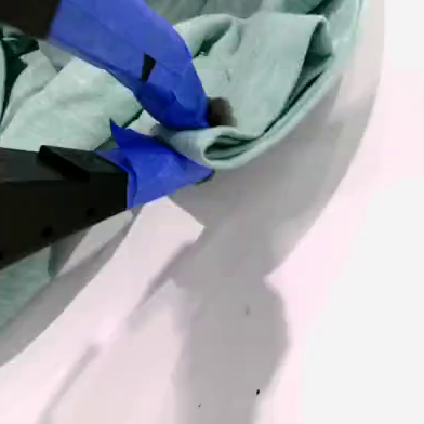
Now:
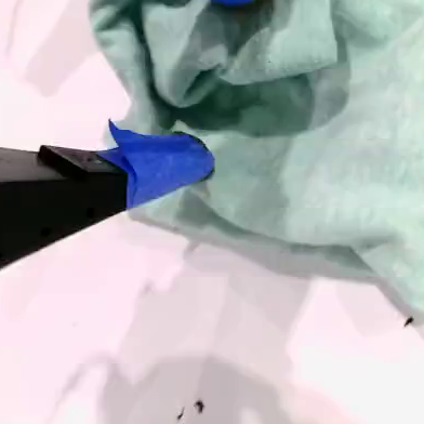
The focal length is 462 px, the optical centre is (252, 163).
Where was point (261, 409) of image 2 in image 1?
out of view
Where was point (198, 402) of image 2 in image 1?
out of view
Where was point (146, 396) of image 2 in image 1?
out of view
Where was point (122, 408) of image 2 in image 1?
out of view
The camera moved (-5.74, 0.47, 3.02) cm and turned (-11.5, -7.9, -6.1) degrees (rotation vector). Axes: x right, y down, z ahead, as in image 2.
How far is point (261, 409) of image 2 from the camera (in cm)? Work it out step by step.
In image 1: out of view, so can't triangulate
Depth by eye ≈ 14.8 cm
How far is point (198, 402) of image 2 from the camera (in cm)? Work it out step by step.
In image 1: out of view, so can't triangulate
Depth by eye ≈ 15.6 cm
